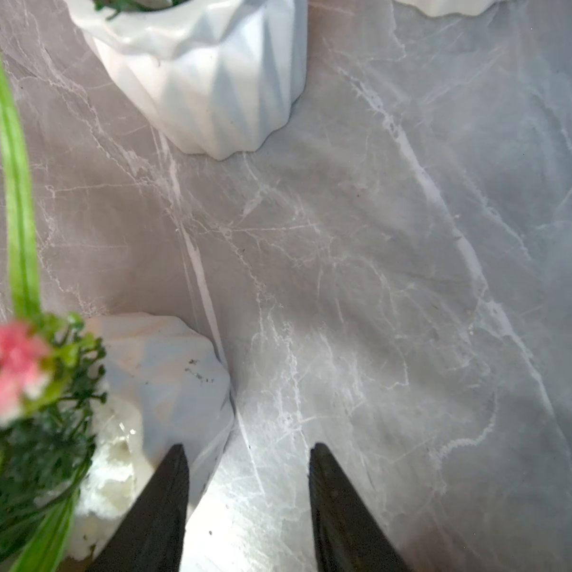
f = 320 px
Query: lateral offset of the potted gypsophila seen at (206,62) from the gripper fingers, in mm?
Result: Best guess: 16mm left.
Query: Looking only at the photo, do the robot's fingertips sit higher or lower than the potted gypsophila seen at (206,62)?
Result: The robot's fingertips are lower in the photo.
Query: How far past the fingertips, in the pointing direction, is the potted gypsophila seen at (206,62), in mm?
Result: The potted gypsophila seen at (206,62): 70mm.
